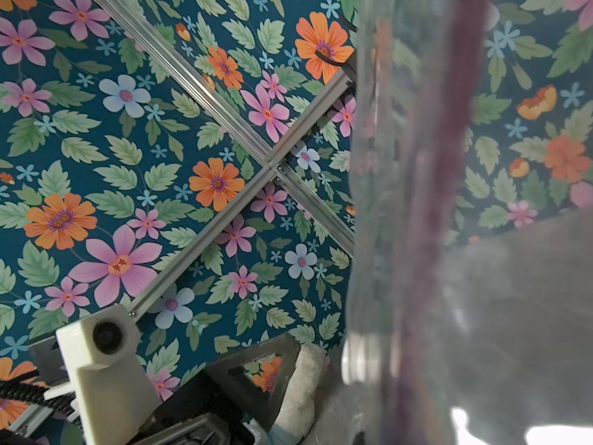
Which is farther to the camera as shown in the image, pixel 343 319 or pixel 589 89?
pixel 343 319

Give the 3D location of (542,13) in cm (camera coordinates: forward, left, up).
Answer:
(39.0, -29.5, 23.7)

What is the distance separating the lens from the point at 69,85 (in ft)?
2.778

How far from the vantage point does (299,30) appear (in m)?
0.694

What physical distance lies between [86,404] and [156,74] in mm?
831

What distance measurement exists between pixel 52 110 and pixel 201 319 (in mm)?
468

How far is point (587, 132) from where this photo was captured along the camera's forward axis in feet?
1.388

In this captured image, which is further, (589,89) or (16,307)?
(16,307)

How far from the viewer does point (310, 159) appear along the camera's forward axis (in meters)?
0.868

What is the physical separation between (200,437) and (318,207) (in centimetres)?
79.9

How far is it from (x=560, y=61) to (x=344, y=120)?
38.7cm

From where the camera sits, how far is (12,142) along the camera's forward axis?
787 millimetres

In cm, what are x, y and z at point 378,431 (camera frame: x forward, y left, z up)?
(8.4, -2.1, -4.8)

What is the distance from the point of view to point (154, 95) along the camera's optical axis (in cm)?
91.2

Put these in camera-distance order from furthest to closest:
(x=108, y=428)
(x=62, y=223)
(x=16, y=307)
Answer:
(x=62, y=223)
(x=16, y=307)
(x=108, y=428)

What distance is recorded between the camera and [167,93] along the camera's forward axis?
924mm

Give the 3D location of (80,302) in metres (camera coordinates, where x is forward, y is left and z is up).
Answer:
(0.758, 0.382, -0.140)

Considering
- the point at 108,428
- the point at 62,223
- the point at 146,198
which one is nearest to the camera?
the point at 108,428

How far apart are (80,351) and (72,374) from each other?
12 millimetres

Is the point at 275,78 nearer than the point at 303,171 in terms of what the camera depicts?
Yes

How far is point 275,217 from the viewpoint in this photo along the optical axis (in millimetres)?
939

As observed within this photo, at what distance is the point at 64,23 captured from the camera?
879mm

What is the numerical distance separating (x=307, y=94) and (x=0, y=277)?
2.027 feet
